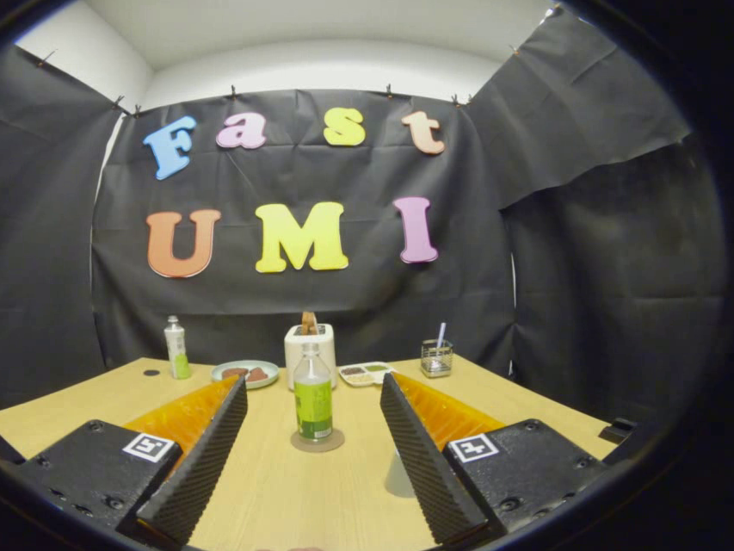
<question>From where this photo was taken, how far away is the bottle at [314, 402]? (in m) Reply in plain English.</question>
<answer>Looks like 0.380 m.</answer>
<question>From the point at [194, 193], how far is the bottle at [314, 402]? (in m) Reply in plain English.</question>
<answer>About 0.980 m apart.</answer>
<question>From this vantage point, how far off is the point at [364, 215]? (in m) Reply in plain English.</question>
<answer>Roughly 1.037 m.</answer>
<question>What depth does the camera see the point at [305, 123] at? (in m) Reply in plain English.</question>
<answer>1.001 m or so.</answer>
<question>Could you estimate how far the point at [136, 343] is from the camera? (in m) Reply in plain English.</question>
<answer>About 0.743 m.</answer>
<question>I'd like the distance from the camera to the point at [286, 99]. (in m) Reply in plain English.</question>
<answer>I'd say 0.982 m.</answer>
